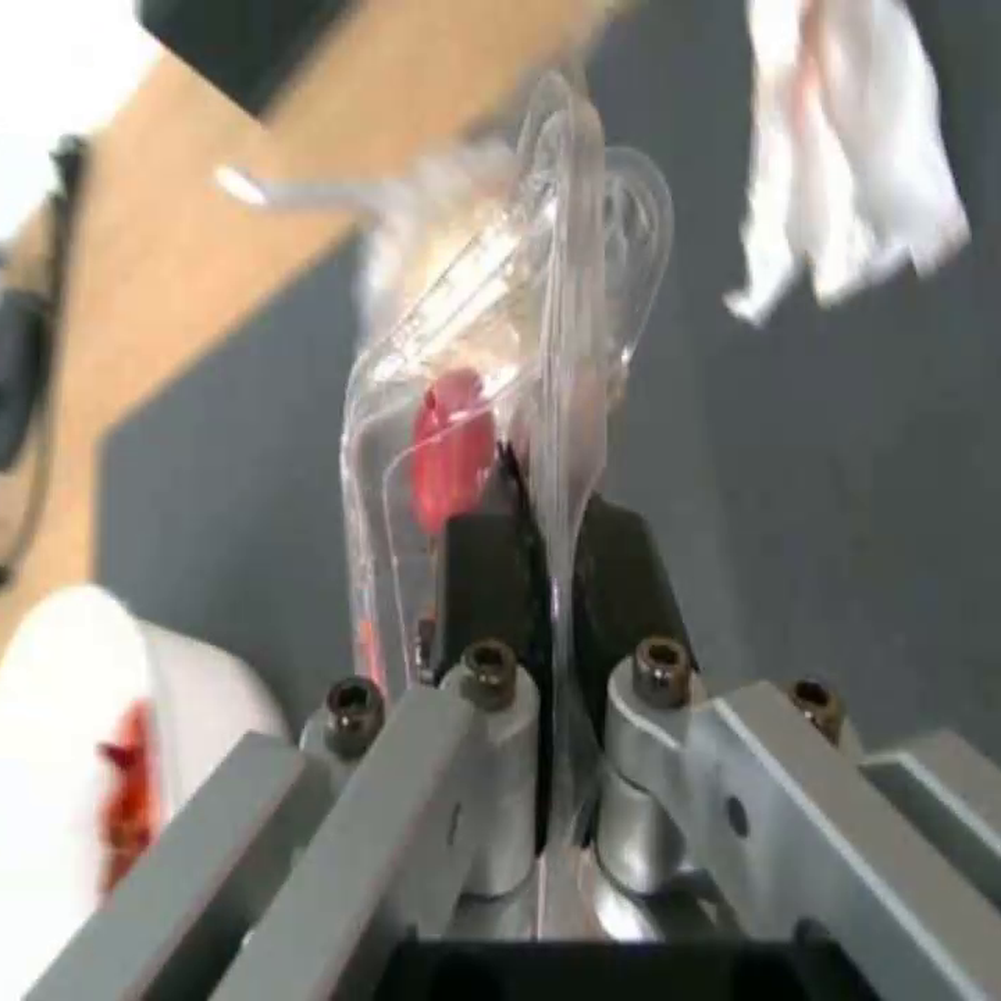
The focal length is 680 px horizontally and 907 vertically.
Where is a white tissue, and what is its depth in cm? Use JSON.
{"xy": [854, 196], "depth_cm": 22.8}
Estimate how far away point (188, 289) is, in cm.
52.5
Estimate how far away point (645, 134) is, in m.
0.293
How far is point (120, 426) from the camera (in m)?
0.562
